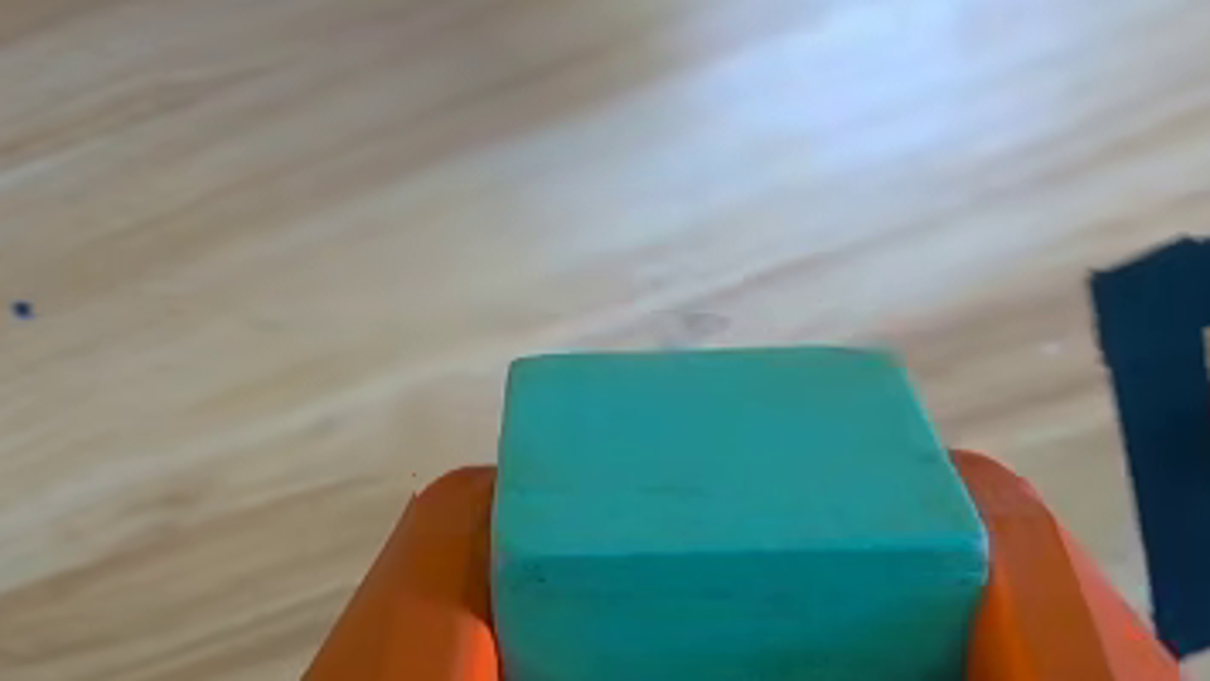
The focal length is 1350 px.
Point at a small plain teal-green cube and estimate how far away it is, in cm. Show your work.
Location: (737, 532)
Edge pixels: (496, 609), (979, 594)
Span in the image = √((979 − 496)² + (609 − 594)²) = 483 px
Actual span ≈ 3.9 cm
Distance = focal length × actual span / span in the image = 1350 × 3.9 / 483 = 10.9 cm
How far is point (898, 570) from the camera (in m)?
0.108
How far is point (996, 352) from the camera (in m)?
0.262
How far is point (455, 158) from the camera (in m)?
0.236
